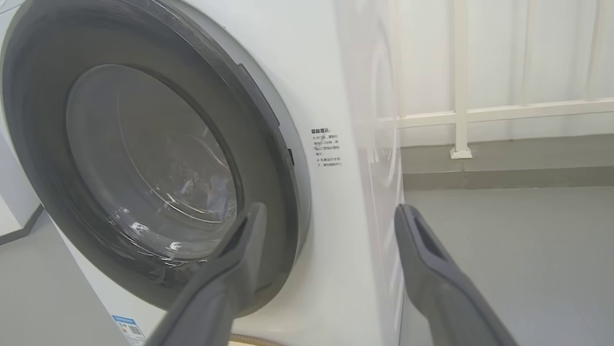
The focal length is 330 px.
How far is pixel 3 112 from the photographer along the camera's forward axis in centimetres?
45.8

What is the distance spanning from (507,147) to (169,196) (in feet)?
3.490

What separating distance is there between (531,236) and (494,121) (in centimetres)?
42.4

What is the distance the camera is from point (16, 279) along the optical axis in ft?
3.778

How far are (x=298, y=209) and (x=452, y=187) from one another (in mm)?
844

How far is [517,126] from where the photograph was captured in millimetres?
1054

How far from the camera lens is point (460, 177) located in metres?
1.022

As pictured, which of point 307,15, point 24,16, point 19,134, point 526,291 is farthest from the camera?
point 526,291

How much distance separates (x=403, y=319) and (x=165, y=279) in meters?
0.461

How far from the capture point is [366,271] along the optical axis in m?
0.416

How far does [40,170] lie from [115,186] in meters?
0.104

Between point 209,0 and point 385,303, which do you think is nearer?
point 209,0

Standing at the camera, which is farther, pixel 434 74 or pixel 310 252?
pixel 434 74

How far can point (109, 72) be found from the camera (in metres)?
0.436

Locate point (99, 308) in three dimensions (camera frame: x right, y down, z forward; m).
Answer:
(-0.578, 0.376, 0.910)

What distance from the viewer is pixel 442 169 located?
1035mm

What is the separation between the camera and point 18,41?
0.385 m

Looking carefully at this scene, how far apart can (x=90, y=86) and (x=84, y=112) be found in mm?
48

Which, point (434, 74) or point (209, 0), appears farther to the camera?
point (434, 74)

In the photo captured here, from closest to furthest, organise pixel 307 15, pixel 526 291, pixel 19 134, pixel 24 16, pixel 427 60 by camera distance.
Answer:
pixel 307 15 < pixel 24 16 < pixel 19 134 < pixel 526 291 < pixel 427 60

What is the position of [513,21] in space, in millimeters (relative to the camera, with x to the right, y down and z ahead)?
(600, -440, 890)

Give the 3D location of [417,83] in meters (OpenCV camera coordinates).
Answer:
(0.361, -0.292, 1.037)

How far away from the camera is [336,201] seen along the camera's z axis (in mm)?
383
